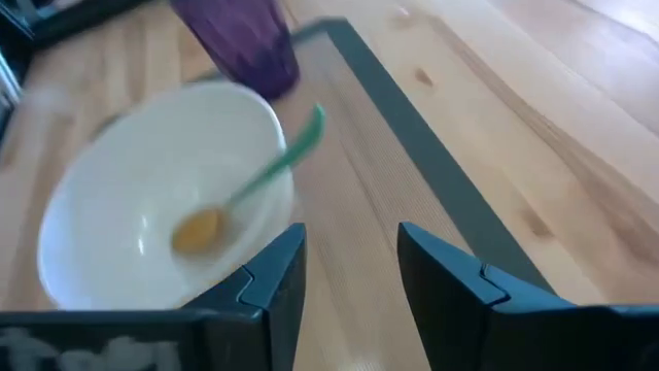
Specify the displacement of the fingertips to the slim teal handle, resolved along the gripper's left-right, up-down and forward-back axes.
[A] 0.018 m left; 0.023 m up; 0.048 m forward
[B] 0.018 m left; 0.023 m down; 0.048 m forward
A
